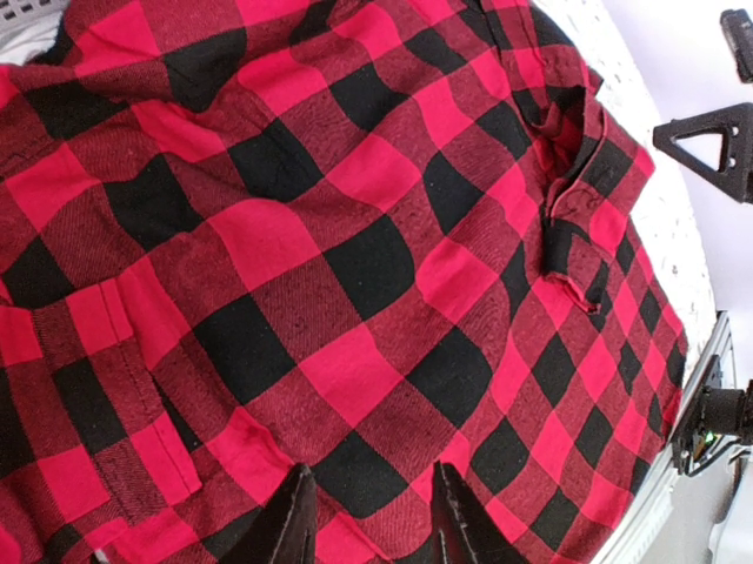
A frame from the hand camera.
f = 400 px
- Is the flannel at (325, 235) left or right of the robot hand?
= left
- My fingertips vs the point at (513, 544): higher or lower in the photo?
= higher
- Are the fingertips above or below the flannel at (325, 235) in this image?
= below
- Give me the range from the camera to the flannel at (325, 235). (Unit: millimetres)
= 178
